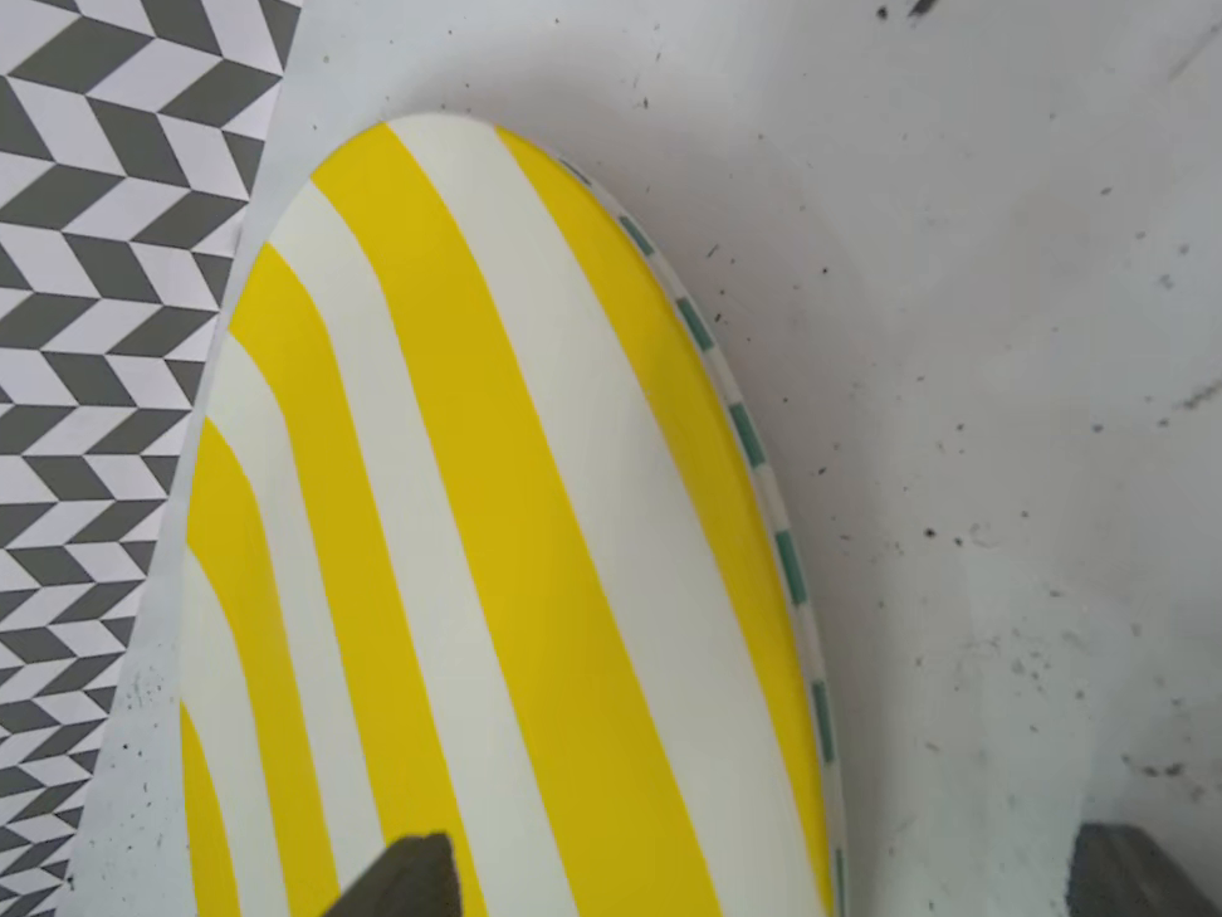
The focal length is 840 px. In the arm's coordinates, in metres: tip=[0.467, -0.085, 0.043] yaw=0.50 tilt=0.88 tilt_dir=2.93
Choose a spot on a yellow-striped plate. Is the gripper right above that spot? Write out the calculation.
Yellow-striped plate: pixel (489, 570)
Going straight down, the gripper lands at: (866, 774)
Error right in the image ≈ -0.068 m
Error up in the image ≈ 0.019 m
Image right, in the arm's axes = (cos(yaw), sin(yaw)) = (cos(0.50), sin(0.50)) = (0.878, 0.479)
Image up, in the arm's axes = (-sin(yaw), cos(yaw)) = (-0.479, 0.878)
Move = error right × image right + error up × image up = -0.068 × (0.878, 0.479) + 0.019 × (-0.479, 0.878) = (-0.069, -0.016) m
New position = tip + move = (0.467, -0.085) + (-0.069, -0.016) = (0.398, -0.101) m
Length of the move = √((-0.069)² + (-0.016)²) = 0.071 m
Lined up (within 0.02 m)? 0.071 ≥ 0.02, so no
